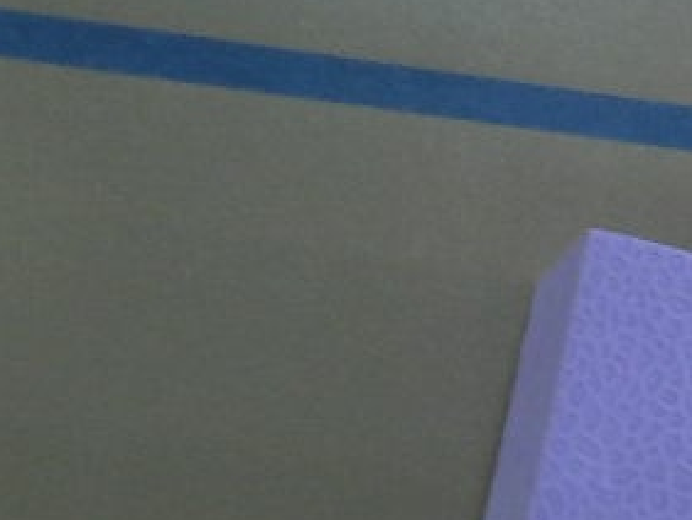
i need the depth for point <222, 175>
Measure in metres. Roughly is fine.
0.25
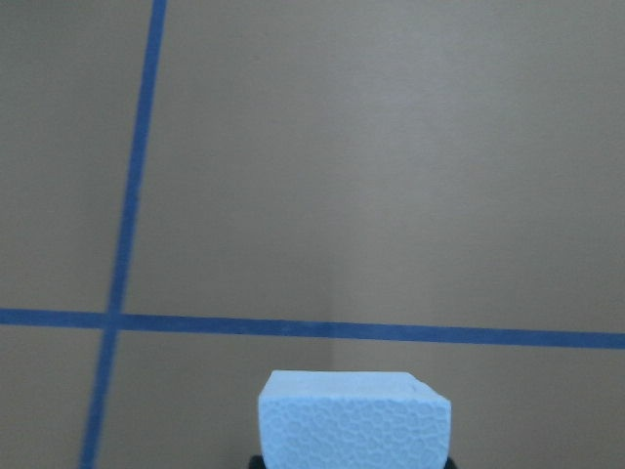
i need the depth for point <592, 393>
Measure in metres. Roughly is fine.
0.28
